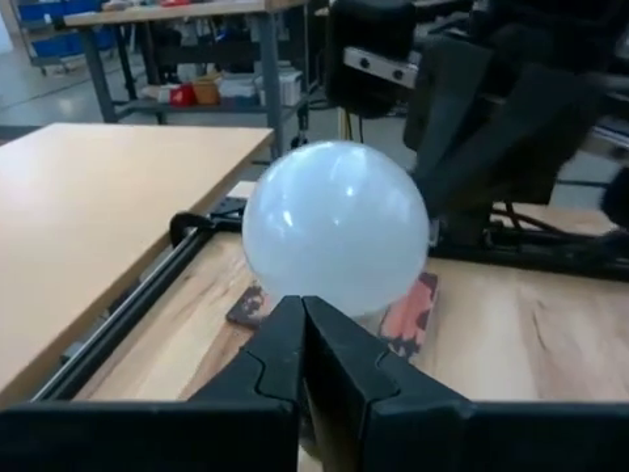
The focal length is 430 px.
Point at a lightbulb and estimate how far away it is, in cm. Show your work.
Pixel: (336, 218)
Edges: (248, 203), (426, 248)
Size in the image = √((426 - 248)² + (248 - 203)²) = 184 px
Physical size ≈ 5.5 cm
Distance = focal length · physical size / size in the image = 430 · 5.5 / 184 = 12.9 cm
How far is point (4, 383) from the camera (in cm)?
44.2
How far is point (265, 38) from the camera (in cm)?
226.3
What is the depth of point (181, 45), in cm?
306.4
